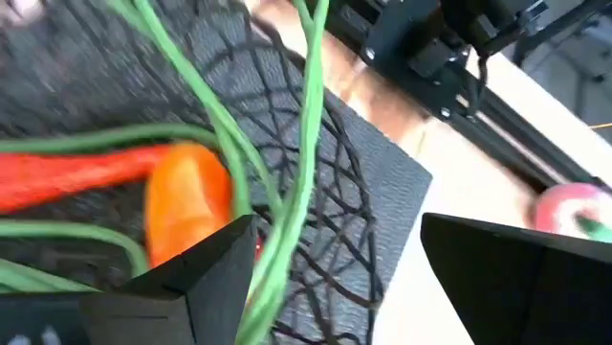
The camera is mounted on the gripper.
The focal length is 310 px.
So how far away from us is the red pepper located at (x=39, y=177) in this picture? In centimeters, please. Roughly is fine. Return JSON.
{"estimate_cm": 18}
what sideways move puts the gripper in line with the red pepper located at (x=39, y=177)? In centimeters, please. Roughly is fine. Return JSON. Positive means right.
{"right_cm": -17}
